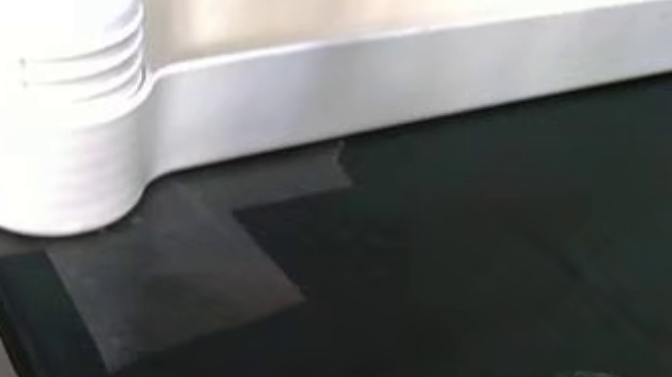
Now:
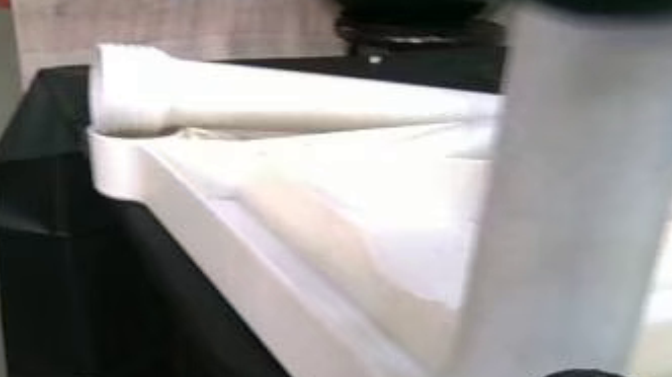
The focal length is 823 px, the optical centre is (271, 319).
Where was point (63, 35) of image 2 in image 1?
out of view
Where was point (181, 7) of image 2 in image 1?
out of view
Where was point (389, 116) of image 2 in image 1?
out of view
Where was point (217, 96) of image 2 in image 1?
out of view
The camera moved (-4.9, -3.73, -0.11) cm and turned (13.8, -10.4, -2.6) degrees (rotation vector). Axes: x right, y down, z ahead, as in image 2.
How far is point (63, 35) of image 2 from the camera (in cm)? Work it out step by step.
In image 1: out of view, so can't triangulate
Depth ≈ 119.8 cm
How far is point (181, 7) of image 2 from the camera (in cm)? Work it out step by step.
In image 1: out of view, so can't triangulate
Depth ≈ 124.9 cm
